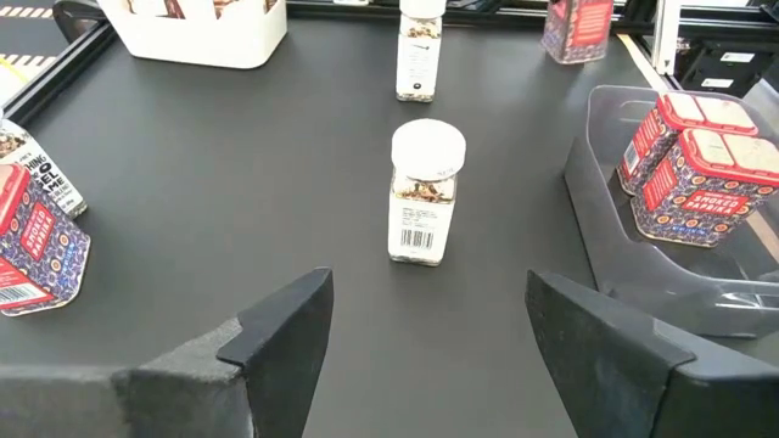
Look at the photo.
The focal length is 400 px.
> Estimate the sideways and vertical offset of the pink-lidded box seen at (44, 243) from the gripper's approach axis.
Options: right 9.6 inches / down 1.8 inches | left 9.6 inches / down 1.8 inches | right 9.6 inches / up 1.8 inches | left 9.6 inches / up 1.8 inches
left 9.6 inches / down 1.8 inches
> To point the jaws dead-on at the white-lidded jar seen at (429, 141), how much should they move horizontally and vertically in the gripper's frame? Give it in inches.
right 0.5 inches / up 0.8 inches
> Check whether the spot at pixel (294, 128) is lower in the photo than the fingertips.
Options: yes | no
no
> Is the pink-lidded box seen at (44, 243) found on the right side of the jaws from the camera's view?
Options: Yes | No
No
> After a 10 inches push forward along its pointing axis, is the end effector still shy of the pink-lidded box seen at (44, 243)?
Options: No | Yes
No
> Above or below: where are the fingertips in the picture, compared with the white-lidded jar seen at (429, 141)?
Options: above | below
below
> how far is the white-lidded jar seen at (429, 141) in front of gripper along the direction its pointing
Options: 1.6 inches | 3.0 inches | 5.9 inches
5.9 inches
